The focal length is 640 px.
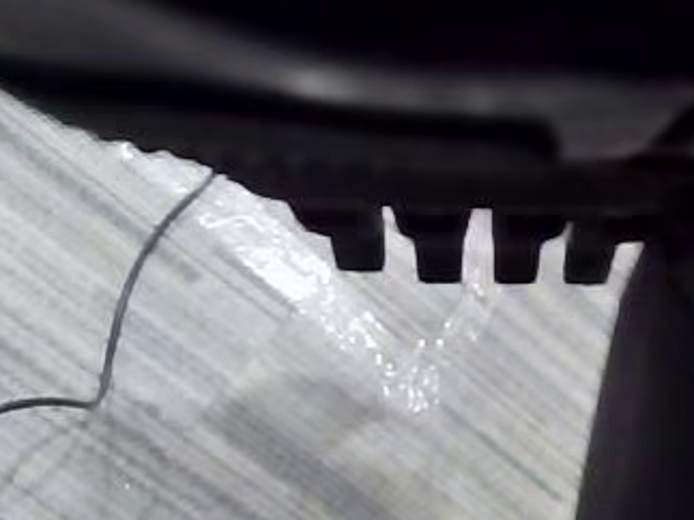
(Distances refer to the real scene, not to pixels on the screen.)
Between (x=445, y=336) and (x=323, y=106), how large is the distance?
2.291ft

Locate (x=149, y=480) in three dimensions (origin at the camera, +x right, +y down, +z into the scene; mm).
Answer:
(-170, 196, 603)

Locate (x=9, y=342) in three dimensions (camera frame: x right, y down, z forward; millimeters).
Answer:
(-280, 74, 621)

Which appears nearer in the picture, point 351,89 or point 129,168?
point 351,89

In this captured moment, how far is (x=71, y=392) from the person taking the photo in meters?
0.617

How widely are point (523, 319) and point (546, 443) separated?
15.6cm

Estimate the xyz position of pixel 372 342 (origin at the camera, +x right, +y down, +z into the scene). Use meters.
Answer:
(0.028, 0.090, 0.701)

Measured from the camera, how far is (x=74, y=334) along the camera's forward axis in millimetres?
634

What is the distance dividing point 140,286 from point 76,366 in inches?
3.50

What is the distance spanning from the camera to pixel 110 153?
70.0 cm

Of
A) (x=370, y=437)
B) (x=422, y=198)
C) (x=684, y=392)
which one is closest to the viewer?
(x=684, y=392)

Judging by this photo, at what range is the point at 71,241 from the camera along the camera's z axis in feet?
2.173

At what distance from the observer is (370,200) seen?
0.215 ft

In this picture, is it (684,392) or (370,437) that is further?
(370,437)

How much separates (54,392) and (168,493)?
0.424 ft

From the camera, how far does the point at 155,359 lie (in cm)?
64.1

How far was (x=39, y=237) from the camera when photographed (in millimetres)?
657

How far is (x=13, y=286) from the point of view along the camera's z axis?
2.093ft

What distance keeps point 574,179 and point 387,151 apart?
15 mm

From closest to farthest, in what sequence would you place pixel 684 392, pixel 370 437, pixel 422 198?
pixel 684 392, pixel 422 198, pixel 370 437

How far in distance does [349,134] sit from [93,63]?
18mm

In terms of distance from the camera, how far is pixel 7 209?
66.0cm
